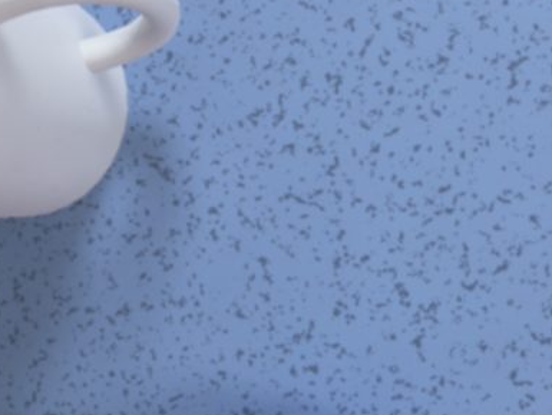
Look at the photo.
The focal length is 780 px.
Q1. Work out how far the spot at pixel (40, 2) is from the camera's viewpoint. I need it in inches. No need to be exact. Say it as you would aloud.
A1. Seven inches.

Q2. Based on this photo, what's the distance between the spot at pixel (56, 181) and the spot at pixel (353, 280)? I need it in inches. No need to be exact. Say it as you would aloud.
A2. Four inches.

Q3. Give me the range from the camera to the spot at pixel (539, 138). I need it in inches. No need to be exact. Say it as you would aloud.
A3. Nine inches.

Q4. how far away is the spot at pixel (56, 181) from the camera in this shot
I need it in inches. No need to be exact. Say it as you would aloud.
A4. Nine inches.

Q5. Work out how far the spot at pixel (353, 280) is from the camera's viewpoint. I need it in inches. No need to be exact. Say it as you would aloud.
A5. Ten inches.

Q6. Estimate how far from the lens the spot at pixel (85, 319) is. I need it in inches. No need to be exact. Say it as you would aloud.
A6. Ten inches.

